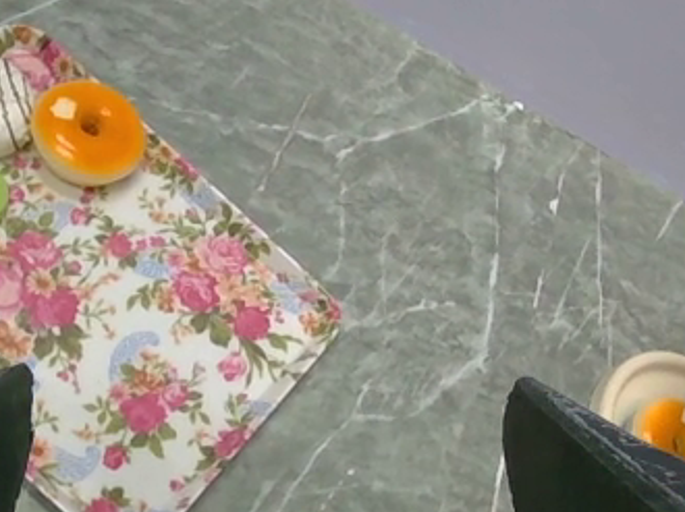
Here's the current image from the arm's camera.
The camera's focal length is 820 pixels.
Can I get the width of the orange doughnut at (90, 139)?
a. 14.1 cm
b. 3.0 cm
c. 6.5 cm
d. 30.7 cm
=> c. 6.5 cm
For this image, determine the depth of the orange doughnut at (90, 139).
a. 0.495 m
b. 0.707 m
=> a. 0.495 m
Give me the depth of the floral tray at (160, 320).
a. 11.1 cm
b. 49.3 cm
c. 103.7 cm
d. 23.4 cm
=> b. 49.3 cm
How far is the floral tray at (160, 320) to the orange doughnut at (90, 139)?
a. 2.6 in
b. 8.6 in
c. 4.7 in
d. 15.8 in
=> c. 4.7 in
